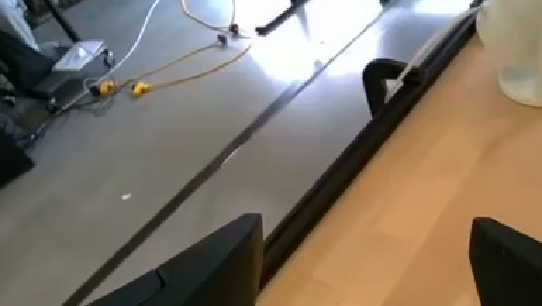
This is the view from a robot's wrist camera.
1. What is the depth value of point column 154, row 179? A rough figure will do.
214 cm.
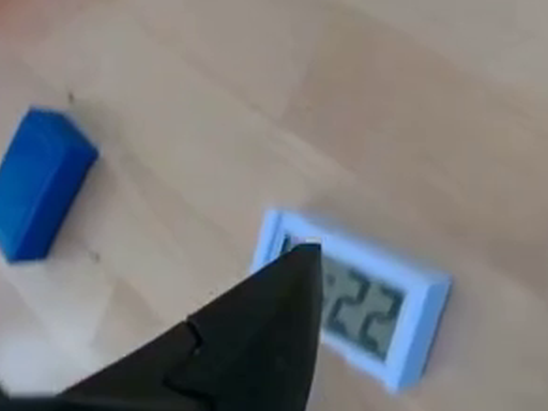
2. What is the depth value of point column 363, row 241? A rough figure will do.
20 cm.
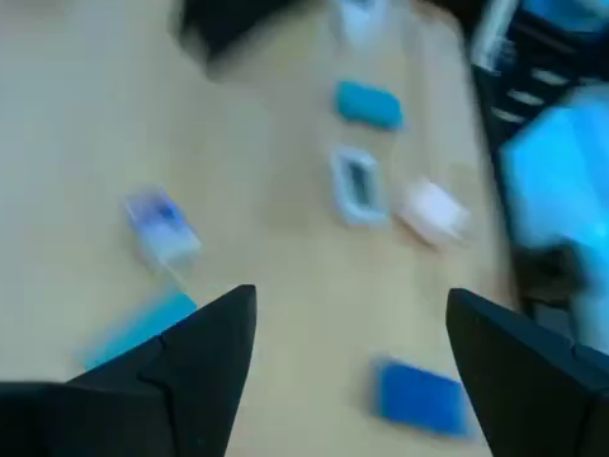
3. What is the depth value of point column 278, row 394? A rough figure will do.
25 cm.
